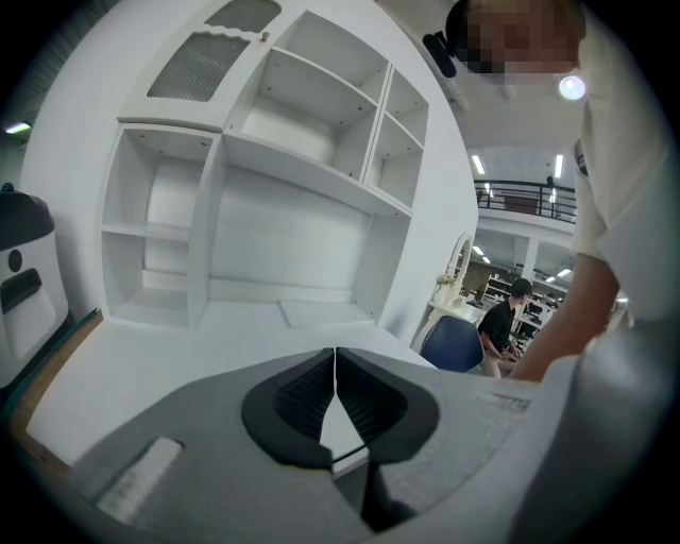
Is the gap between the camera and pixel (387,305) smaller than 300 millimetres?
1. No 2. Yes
1
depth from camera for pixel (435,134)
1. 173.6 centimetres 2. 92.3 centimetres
2
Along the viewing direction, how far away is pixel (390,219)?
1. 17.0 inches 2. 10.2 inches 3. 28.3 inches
3
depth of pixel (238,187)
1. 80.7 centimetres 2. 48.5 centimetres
2
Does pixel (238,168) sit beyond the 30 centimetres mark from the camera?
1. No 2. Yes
2
